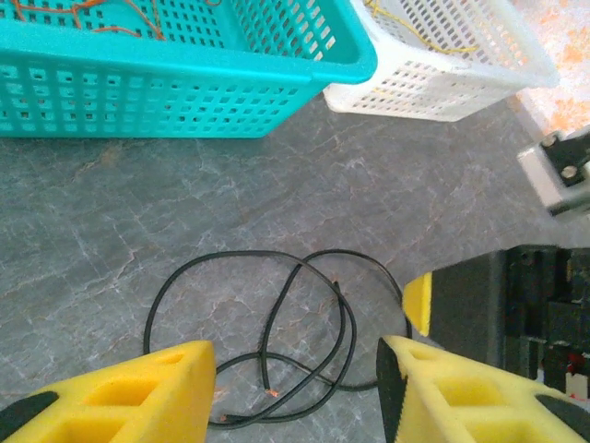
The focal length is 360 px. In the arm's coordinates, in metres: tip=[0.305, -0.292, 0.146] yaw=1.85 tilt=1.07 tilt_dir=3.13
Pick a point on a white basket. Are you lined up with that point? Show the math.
White basket: at (418, 82)
Where the gripper would land if lowered vertically: (189, 400)
Offset right in the picture ≈ 0.144 m
Offset up in the picture ≈ 0.244 m
Picture right, in the arm's axes = (cos(yaw), sin(yaw)) = (cos(1.85), sin(1.85)) = (-0.276, 0.961)
Picture up, in the arm's axes = (-sin(yaw), cos(yaw)) = (-0.961, -0.276)
Move = offset right × picture right + offset up × picture up = 0.144 × (-0.276, 0.961) + 0.244 × (-0.961, -0.276) = (-0.274, 0.071) m
Target = tip + move = (0.305, -0.292) + (-0.274, 0.071) = (0.031, -0.221) m
Length of the move = √((-0.274)² + 0.071²) = 0.283 m
Lined up (within 0.02 m)? 0.283 ≥ 0.02, so no
